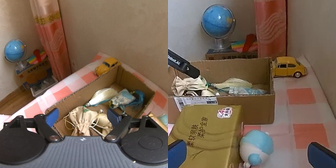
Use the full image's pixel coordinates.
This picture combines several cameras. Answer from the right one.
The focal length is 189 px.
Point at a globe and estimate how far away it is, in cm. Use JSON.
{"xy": [217, 23], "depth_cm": 103.4}
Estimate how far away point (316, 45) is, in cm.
43.5
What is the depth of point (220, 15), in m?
1.022
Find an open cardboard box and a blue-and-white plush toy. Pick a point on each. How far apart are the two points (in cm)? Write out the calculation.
Open cardboard box: at (250, 110), depth ≈ 30.5 cm
Blue-and-white plush toy: at (255, 148), depth ≈ 24.0 cm
Offset across the image ≈ 4.6 cm
Depth offset = 30.5 - 24.0 = 6.5 cm
Total distance = √(offset across the image² + depth offset²) = √(4.6² + 6.5²) = 8.0 cm
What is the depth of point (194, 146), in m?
0.220
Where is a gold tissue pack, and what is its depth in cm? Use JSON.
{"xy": [209, 138], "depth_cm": 22.9}
